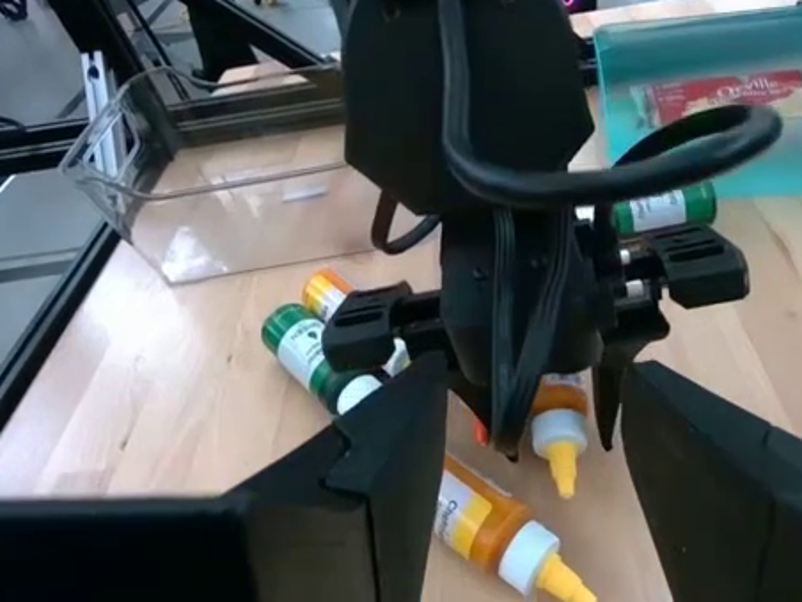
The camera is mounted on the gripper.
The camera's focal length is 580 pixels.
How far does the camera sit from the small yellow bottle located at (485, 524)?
24.9 centimetres

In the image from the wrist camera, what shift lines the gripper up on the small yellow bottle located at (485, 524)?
1.1 centimetres left, 13.1 centimetres down

